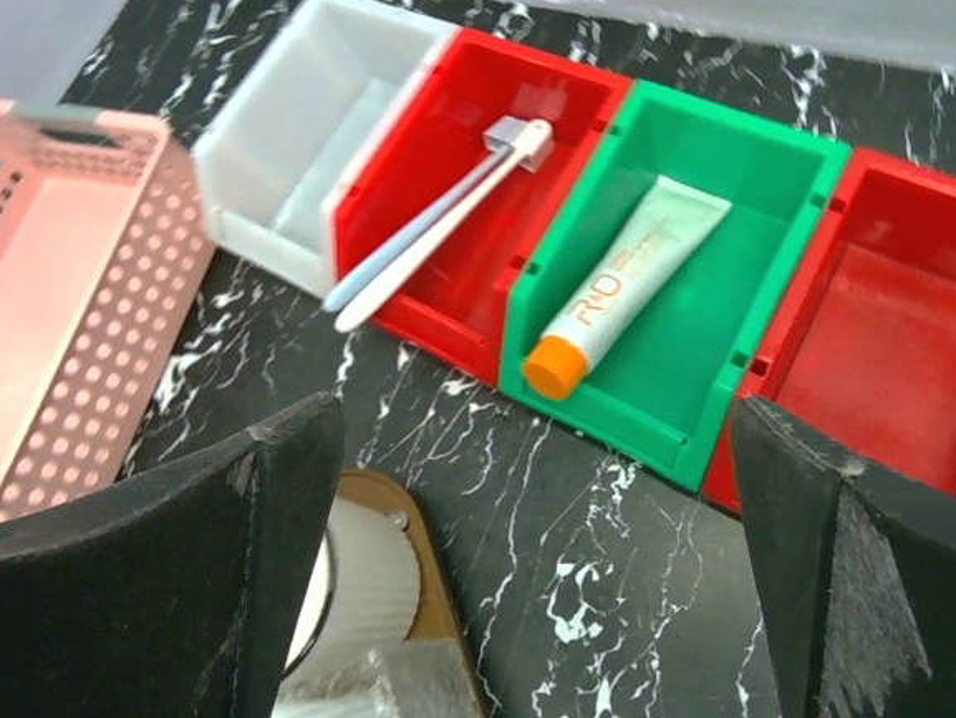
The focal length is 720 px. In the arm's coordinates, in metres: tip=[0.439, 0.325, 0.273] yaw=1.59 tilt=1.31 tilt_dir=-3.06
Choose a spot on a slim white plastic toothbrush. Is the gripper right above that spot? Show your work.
Slim white plastic toothbrush: pixel (532, 141)
Spot straight below the gripper: (672, 556)
Gap right in the image: about -0.066 m
Gap up in the image: about 0.252 m
Image right, in the arm's axes = (cos(yaw), sin(yaw)) = (cos(1.59), sin(1.59)) = (-0.019, 1.000)
Image up, in the arm's axes = (-sin(yaw), cos(yaw)) = (-1.000, -0.019)
Move = gap right * image right + gap up * image up = -0.066 * (-0.019, 1.000) + 0.252 * (-1.000, -0.019) = (-0.251, -0.071) m
New position = tip + move = (0.439, 0.325) + (-0.251, -0.071) = (0.188, 0.254) m
Distance to move = sqrt((-0.251)^2 + (-0.071)^2) = 0.261 m
Lined up (within 0.02 m)? 0.261 >= 0.02, so no
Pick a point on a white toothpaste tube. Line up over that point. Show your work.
White toothpaste tube: pixel (680, 213)
Spot straight below the gripper: (672, 556)
Gap right in the image: about 0.021 m
Gap up in the image: about 0.193 m
Image right, in the arm's axes = (cos(yaw), sin(yaw)) = (cos(1.59), sin(1.59)) = (-0.019, 1.000)
Image up, in the arm's axes = (-sin(yaw), cos(yaw)) = (-1.000, -0.019)
Move = gap right * image right + gap up * image up = 0.021 * (-0.019, 1.000) + 0.193 * (-1.000, -0.019) = (-0.193, 0.017) m
New position = tip + move = (0.439, 0.325) + (-0.193, 0.017) = (0.246, 0.342) m
Distance to move = sqrt((-0.193)^2 + 0.017^2) = 0.194 m
Lined up to begin with (within 0.02 m)? 0.194 >= 0.02, so no
